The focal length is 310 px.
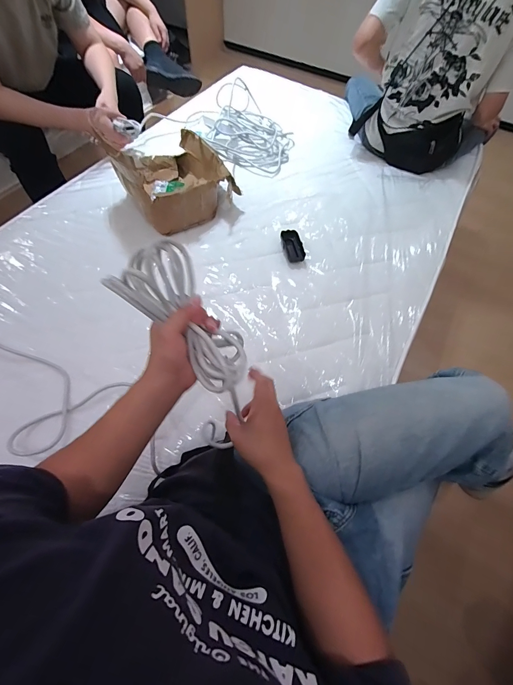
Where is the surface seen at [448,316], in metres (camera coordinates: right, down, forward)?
(0.904, -0.121, 1.438)

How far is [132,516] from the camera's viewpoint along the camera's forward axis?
282mm

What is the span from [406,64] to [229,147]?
0.605m

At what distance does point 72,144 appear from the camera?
1473mm

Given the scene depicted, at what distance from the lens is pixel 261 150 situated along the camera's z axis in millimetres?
1106

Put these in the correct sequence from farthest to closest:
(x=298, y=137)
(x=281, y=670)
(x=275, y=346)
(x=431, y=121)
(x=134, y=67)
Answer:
(x=134, y=67) → (x=298, y=137) → (x=431, y=121) → (x=275, y=346) → (x=281, y=670)

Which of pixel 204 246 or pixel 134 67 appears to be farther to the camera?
pixel 134 67

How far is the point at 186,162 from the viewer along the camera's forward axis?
1.000 m

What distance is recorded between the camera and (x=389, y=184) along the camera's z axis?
42.25 inches

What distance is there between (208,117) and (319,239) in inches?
29.89

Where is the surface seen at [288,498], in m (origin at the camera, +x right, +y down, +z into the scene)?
(0.043, 0.206, 0.405)

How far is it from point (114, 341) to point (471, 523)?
1272 millimetres

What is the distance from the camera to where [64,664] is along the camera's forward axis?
15.9cm

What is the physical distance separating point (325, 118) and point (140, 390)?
4.685 ft

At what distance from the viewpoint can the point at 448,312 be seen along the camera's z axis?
1.450m

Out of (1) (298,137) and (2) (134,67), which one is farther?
(2) (134,67)

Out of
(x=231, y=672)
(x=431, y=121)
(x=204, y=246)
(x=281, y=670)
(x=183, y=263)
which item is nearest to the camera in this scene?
(x=231, y=672)

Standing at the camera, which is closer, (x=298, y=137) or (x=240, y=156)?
(x=240, y=156)

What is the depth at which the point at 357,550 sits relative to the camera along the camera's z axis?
43.5 cm

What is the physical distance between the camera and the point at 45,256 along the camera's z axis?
0.859 metres

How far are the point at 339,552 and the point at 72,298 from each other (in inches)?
34.30

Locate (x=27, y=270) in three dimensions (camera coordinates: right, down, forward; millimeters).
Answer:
(-627, -197, 836)

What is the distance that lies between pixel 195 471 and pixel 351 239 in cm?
77.1
